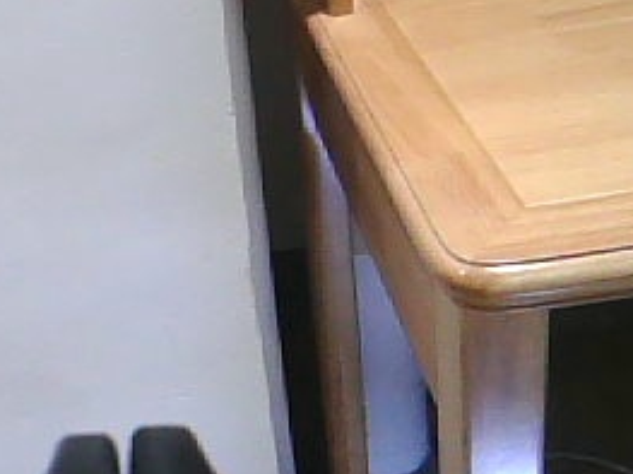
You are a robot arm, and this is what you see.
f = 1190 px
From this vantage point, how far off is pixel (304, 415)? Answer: The camera depth at pixel (304, 415) is 124.7 centimeters.
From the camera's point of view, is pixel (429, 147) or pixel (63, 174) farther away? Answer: Of pixel (63, 174) and pixel (429, 147), the more remote from the camera is pixel (63, 174).
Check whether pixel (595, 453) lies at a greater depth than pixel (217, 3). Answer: yes
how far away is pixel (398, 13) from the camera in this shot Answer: Pixel (398, 13) sits 75.3 centimeters from the camera.
